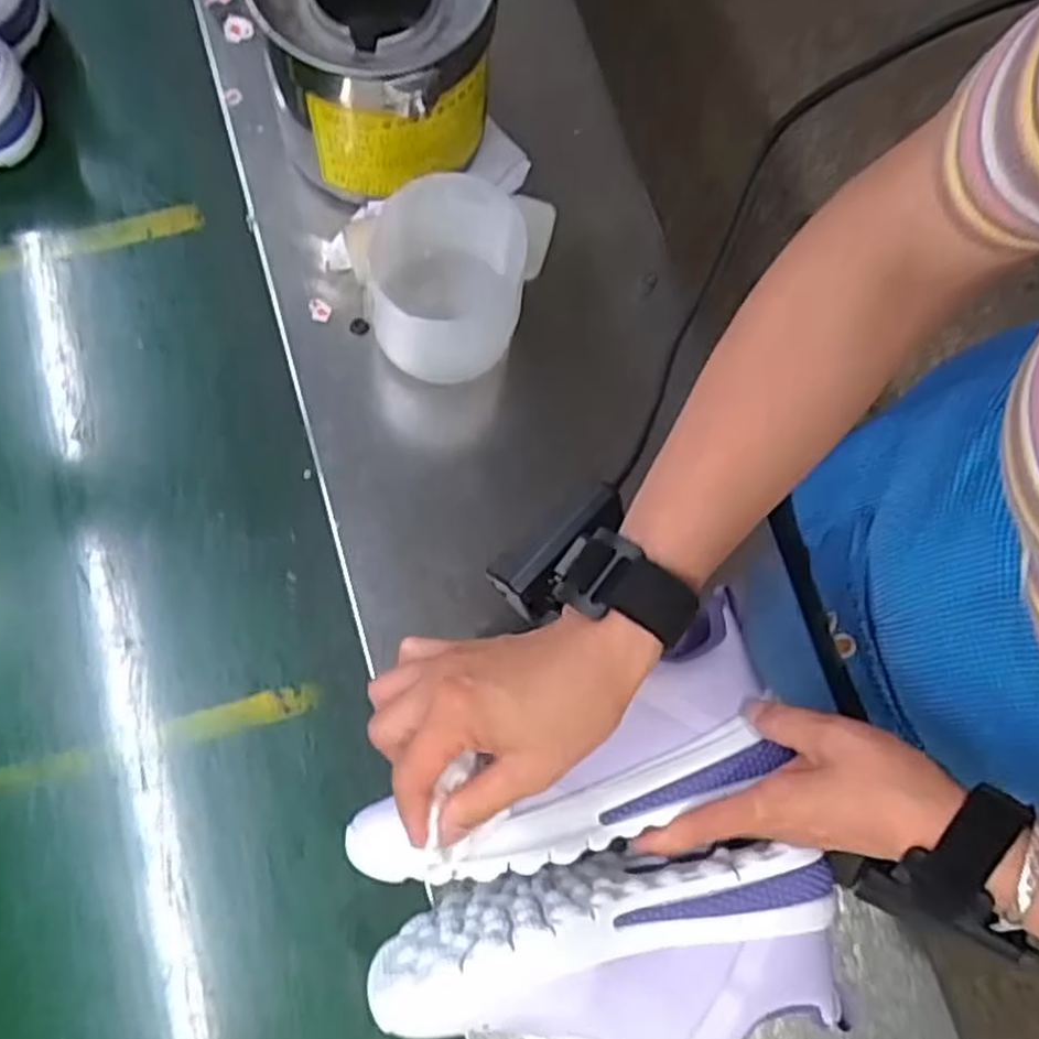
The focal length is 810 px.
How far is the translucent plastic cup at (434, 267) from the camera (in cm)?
50.0
